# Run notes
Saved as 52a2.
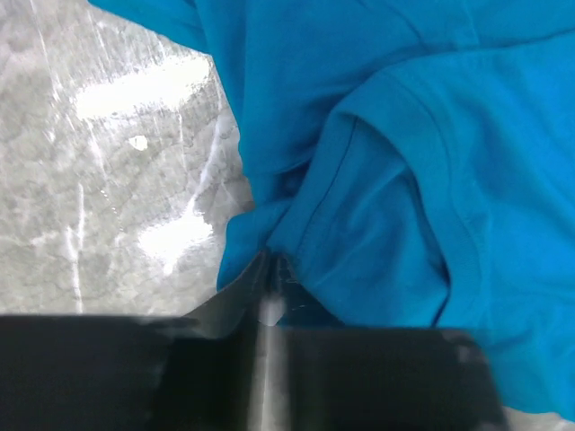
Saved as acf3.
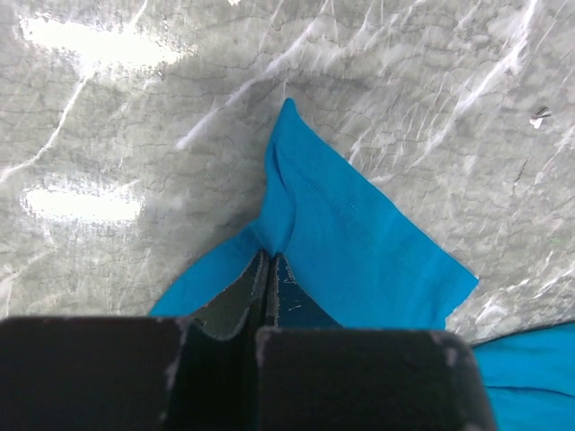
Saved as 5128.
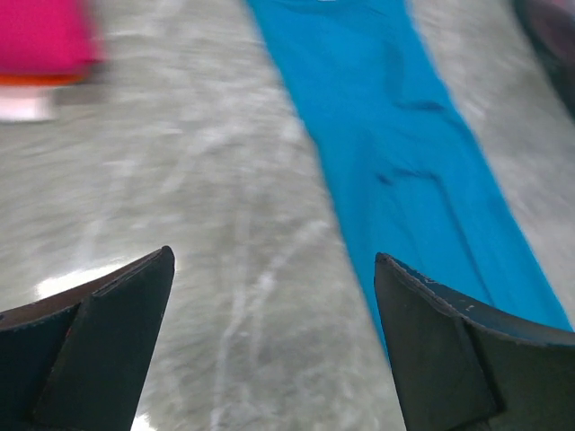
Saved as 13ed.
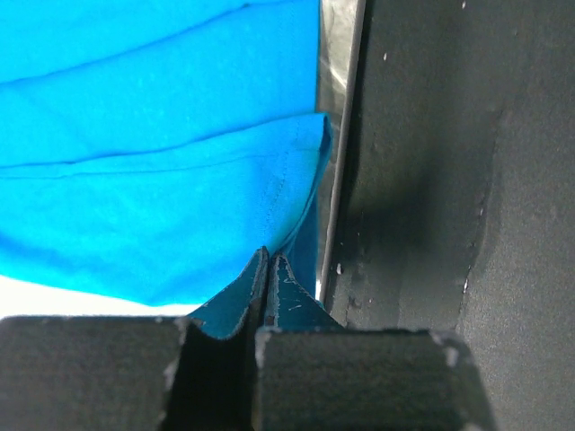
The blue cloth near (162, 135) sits 216 mm from the camera.
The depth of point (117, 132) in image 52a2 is 150 mm.
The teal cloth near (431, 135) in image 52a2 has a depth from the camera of 151 mm.
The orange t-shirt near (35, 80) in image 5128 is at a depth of 310 mm.
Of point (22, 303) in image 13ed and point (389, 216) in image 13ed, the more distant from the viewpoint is point (22, 303) in image 13ed.
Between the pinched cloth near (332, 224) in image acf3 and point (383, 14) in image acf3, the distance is 103 mm.
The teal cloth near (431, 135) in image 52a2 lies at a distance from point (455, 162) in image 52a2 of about 21 mm.
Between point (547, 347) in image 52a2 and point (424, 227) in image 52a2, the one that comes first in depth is point (424, 227) in image 52a2.
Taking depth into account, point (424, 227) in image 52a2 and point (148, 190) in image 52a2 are 131 mm apart.
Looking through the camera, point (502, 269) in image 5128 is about 435 mm away.
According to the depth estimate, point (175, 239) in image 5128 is 336 mm from the camera.
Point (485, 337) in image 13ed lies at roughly 159 mm from the camera.
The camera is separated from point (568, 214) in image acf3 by 228 mm.
